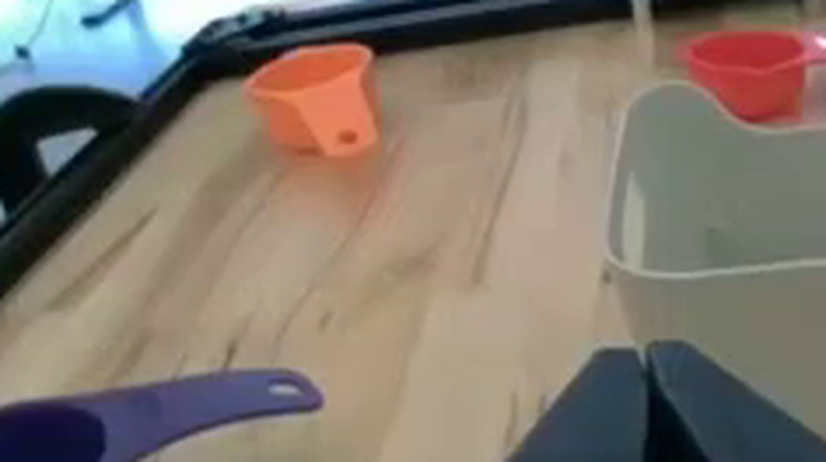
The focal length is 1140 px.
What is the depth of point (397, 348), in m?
0.443
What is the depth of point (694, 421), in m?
0.086
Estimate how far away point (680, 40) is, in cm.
69.4
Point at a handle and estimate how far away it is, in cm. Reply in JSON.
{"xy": [152, 414], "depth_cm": 35.5}
